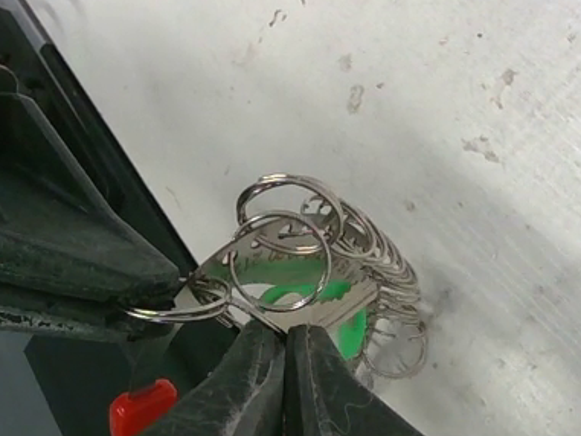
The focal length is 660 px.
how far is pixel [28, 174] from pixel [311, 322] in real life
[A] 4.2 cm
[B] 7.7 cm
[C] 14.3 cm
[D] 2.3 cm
[B] 7.7 cm
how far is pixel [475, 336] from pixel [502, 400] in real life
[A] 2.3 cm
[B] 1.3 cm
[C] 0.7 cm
[A] 2.3 cm
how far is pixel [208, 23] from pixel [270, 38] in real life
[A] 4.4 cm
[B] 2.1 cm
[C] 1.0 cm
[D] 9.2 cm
[A] 4.4 cm
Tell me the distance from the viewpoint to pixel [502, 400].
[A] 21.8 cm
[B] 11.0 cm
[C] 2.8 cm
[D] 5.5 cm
[A] 21.8 cm
